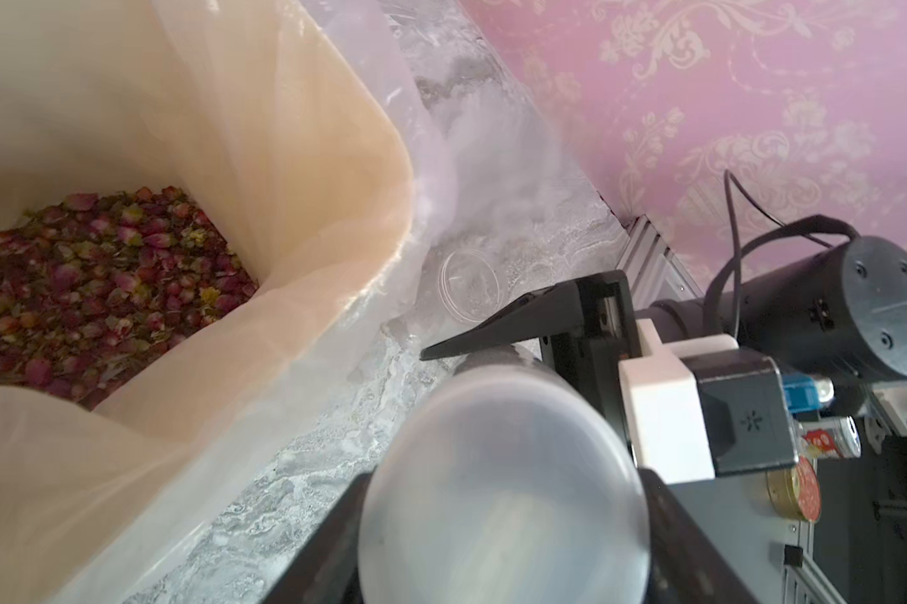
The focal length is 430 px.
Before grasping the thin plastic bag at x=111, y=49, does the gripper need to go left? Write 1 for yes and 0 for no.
1
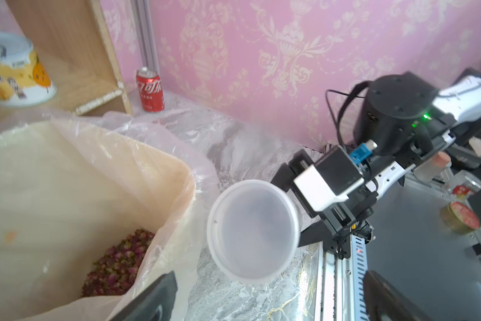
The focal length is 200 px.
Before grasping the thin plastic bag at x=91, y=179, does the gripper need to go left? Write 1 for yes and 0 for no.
1
